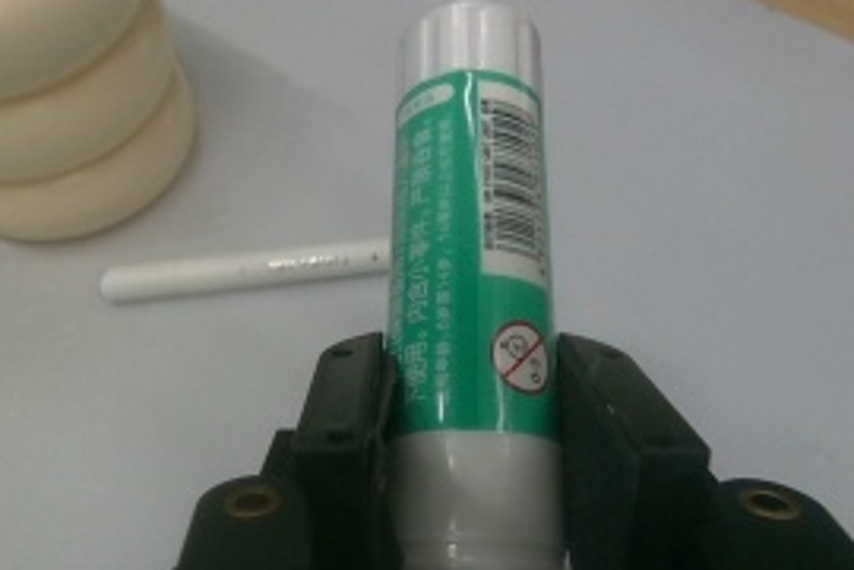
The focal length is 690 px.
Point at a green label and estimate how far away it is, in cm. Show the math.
Location: (469, 308)
Endpoints: (393, 254), (548, 254)
Apparent size = 548 - 393 = 155 px
Physical size: about 2.3 cm
Distance = focal length * physical size / apparent size = 690 * 2.3 / 155 = 10.2 cm
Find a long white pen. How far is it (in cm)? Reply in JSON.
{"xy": [156, 280], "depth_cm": 23.9}
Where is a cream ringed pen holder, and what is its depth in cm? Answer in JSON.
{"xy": [17, 80], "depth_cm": 19.1}
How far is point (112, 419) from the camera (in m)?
0.226
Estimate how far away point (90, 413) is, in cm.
22.7
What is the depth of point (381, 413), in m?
0.085
